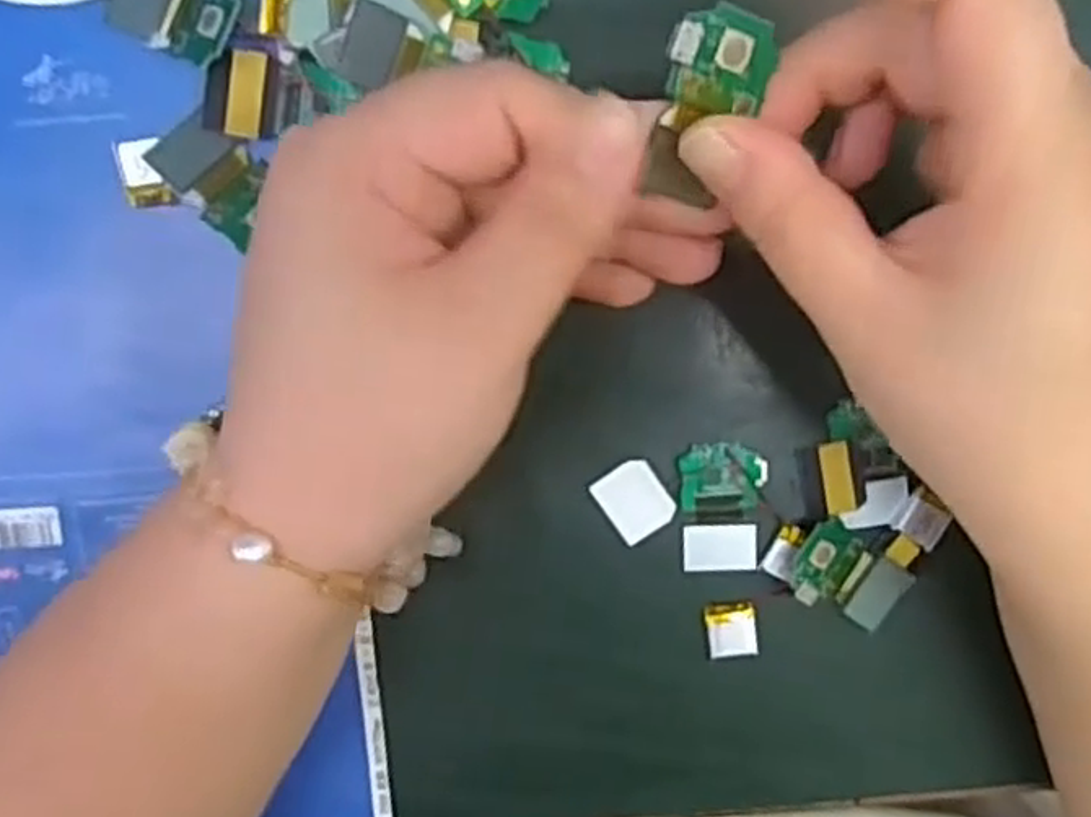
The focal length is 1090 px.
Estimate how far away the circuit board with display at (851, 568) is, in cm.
32.2
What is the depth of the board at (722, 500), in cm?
31.9
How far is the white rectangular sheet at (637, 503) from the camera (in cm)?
31.6
